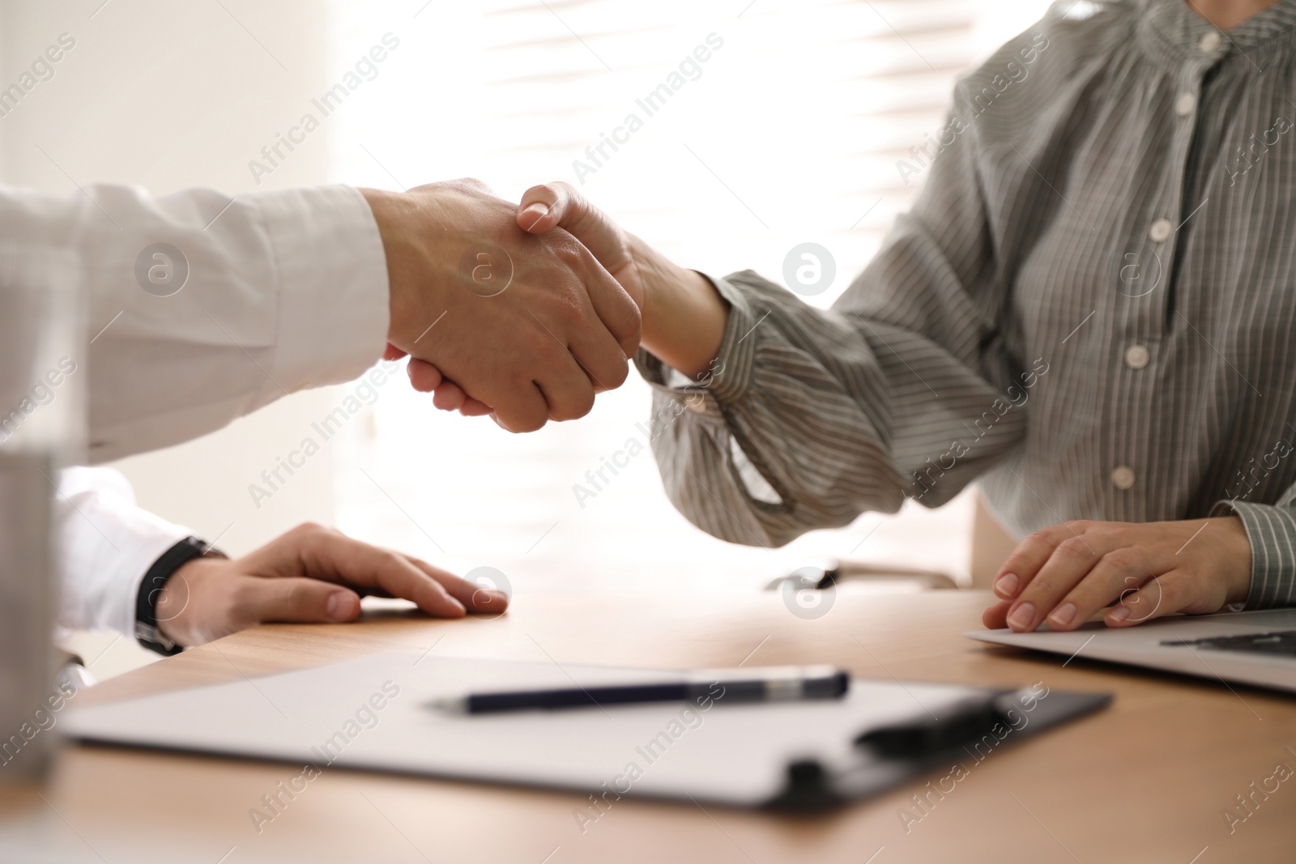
The shirt cuff at column 334, row 265 is how far from the clipboard clip at column 940, row 727 in millimetres?
346
What depth would a depth sensor at the camera report for the pen at column 671, row 689 in millimetres?
521
Which sits further from the lens, the wristwatch at column 155, row 592 or the clipboard clip at column 940, row 727?
wristwatch
What's the z-distance of the shirt cuff at column 334, row 265 from the camera in millimetres?
674
